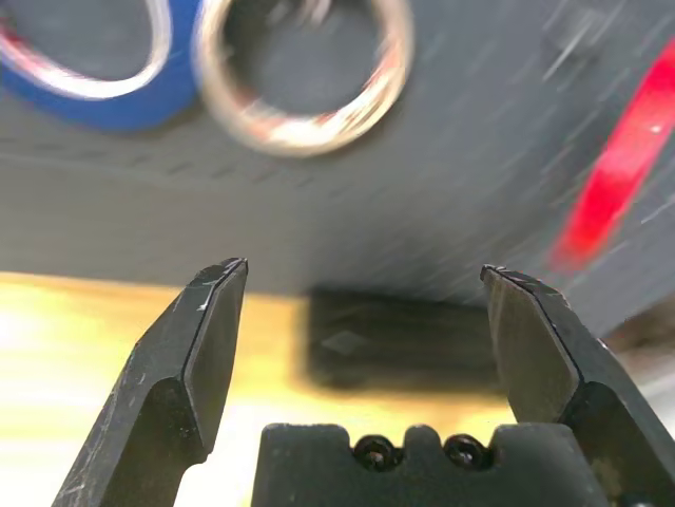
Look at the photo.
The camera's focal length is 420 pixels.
1. What's the distance from my viewpoint to point (227, 56)? Round it.
around 7 inches
2. Could you check if point (531, 411) is closer to the camera than 4.8 inches? (Y/N)
Y
3. By what amount is point (168, 42) deeper than point (552, 396)? Round it.
around 4 inches
4. Is the distance from the camera to point (422, 389) greater than the distance to point (556, 387)? (Y/N)
Y
5. How much distance lies between point (227, 56) and point (556, 387), point to point? Round it.
around 7 inches
6. What's the range from the camera to point (597, 35)? Round it.
around 8 inches
7. how far between point (422, 389) and point (597, 35)
Round it.
around 10 inches
